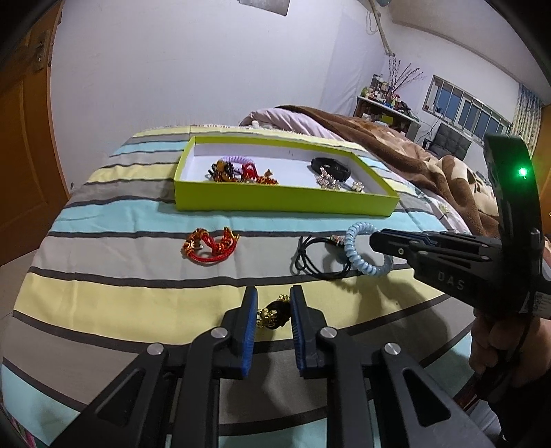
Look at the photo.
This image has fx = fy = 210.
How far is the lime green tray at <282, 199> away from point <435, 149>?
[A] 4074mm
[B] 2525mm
B
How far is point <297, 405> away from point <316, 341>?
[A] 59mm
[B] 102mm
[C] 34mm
A
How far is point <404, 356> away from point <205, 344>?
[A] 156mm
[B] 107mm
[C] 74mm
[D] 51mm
C
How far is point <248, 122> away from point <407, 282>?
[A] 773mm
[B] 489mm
A
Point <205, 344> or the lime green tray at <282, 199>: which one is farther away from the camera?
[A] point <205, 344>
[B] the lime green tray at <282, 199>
B
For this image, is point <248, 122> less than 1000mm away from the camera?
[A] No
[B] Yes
B
